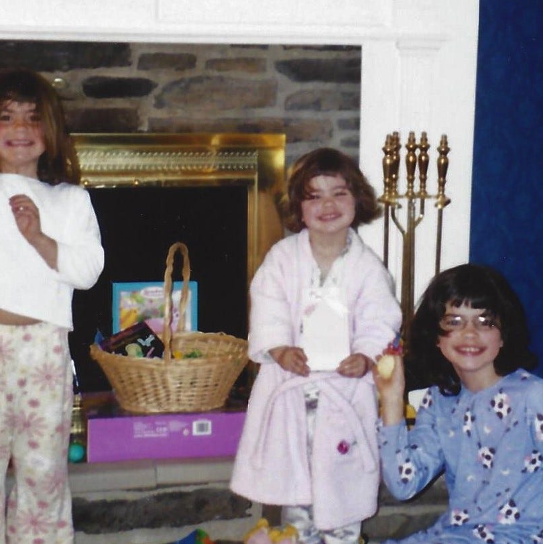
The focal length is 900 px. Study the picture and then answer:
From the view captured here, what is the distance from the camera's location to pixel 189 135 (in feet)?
8.06

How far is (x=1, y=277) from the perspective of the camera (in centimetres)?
202

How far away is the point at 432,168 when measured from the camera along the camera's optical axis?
8.27ft

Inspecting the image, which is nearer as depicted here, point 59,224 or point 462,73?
point 59,224

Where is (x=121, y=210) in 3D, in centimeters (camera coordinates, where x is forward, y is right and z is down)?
(254, -43, -17)

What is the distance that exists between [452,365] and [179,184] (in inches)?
37.3

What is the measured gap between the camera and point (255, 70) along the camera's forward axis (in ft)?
8.12

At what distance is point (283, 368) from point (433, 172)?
0.78 m

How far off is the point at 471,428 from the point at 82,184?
1205 millimetres

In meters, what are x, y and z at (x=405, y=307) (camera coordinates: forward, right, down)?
(2.46, 0.37, 0.10)

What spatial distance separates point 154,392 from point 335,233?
0.65m

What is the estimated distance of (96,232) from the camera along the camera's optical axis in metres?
2.13

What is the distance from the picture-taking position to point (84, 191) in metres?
2.15

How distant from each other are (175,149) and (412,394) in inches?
38.5

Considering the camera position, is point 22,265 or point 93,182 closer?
point 22,265

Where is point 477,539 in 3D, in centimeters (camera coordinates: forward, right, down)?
(184, 42, 54)

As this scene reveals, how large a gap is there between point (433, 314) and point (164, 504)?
0.88m

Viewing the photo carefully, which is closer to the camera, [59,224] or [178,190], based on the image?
[59,224]

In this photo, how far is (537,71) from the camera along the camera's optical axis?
8.78 ft

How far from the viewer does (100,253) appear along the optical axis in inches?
82.9

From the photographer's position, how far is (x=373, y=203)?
2.20 metres
